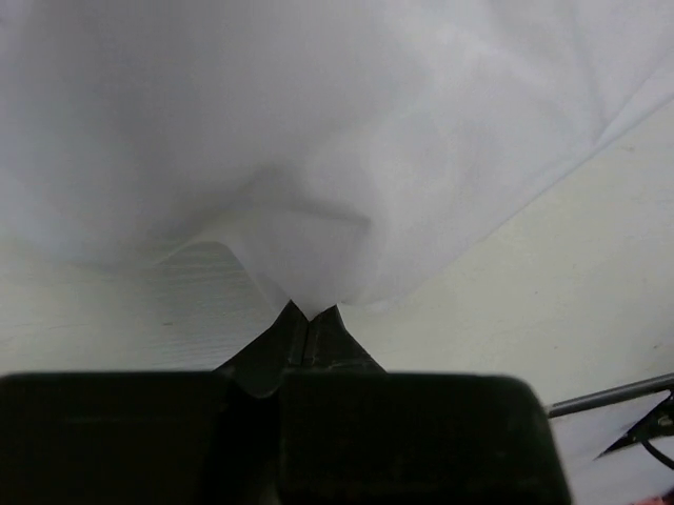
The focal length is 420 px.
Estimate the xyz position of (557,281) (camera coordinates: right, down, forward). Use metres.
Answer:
(0.117, 0.013, 0.211)

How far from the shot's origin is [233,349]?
16.9 centimetres

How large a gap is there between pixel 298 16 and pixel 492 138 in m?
0.081

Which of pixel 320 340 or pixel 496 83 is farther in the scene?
pixel 496 83

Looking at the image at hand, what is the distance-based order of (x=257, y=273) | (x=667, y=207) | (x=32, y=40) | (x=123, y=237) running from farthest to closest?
(x=667, y=207)
(x=257, y=273)
(x=123, y=237)
(x=32, y=40)

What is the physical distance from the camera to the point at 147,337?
152 mm

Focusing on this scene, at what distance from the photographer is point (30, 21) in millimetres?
93

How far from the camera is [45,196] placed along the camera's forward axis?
11.5cm

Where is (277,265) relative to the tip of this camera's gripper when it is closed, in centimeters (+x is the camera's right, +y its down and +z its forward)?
(-1.4, -1.3, 0.3)

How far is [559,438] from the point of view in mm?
335

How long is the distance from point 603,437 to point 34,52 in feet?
1.531

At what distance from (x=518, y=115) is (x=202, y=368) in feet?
0.515

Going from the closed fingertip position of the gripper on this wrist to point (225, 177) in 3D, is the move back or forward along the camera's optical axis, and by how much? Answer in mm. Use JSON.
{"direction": "back", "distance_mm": 21}

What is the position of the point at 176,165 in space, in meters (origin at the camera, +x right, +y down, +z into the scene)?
(-0.045, -0.027, 0.121)

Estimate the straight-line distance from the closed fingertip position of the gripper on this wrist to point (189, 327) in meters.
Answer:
0.049

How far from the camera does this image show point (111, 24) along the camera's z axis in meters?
0.098

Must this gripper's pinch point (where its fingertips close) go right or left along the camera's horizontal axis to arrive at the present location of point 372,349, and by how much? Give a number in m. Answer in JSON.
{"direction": "right", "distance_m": 0.026}

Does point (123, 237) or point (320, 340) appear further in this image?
point (123, 237)

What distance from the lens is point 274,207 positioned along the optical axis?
14.0 centimetres

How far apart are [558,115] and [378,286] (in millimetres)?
93

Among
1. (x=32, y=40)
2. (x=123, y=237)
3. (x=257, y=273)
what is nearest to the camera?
(x=32, y=40)

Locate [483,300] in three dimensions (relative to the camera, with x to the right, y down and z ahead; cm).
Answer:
(7.5, 2.1, 20.0)

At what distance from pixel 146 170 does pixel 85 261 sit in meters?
0.036

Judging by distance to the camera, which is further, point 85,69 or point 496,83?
point 496,83

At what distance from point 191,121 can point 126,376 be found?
0.097 metres

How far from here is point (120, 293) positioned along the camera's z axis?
0.137 m

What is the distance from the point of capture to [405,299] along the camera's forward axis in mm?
182
